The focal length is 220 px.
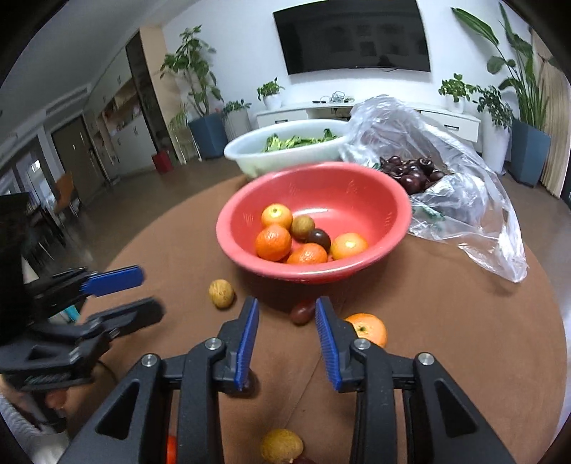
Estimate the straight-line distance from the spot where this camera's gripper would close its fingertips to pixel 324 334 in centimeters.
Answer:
3.9

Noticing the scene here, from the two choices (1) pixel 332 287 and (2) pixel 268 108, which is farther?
(2) pixel 268 108

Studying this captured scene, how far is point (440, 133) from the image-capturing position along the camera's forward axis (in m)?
0.207

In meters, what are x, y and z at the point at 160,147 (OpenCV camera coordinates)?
(-1.894, -1.506, 2.642)

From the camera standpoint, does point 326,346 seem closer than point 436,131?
Yes

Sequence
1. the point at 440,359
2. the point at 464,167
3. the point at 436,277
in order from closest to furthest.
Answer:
the point at 440,359 → the point at 436,277 → the point at 464,167

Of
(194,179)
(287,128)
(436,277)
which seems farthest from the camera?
(194,179)

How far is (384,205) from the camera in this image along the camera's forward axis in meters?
0.215

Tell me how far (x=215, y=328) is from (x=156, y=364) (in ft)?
0.427

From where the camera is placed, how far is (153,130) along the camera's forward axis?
97.37 inches

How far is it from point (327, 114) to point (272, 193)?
2.004 m

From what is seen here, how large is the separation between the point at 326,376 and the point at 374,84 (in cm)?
218.4

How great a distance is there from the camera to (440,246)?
206 mm

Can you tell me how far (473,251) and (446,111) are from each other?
182.1 centimetres

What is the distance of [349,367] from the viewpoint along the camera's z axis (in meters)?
0.070

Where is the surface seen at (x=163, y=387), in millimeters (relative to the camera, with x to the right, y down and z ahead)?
(-47, 54, 62)

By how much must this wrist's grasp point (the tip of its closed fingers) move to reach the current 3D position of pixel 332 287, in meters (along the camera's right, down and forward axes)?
(0.043, 0.002, 0.071)

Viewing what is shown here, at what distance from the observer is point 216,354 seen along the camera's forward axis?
0.243 feet

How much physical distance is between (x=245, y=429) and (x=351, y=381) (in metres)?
0.113

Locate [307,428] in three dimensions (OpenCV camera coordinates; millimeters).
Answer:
(15, 125, 112)

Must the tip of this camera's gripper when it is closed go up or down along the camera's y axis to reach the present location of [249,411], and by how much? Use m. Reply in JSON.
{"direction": "down", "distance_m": 0.085}

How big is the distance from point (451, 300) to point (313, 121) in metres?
0.419

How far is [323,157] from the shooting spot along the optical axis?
283mm

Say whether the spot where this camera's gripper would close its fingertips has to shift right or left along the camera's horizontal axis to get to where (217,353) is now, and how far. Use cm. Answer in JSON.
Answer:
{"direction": "left", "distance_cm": 2.8}

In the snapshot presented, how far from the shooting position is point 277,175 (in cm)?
27.7

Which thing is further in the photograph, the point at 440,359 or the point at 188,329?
the point at 188,329

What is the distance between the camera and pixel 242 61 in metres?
1.648
